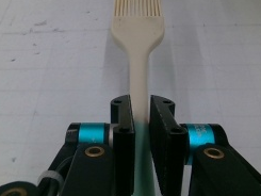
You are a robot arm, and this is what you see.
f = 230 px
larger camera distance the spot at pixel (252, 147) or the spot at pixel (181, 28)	the spot at pixel (181, 28)
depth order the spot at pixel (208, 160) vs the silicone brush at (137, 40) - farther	the silicone brush at (137, 40)
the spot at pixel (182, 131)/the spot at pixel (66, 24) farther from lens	the spot at pixel (66, 24)
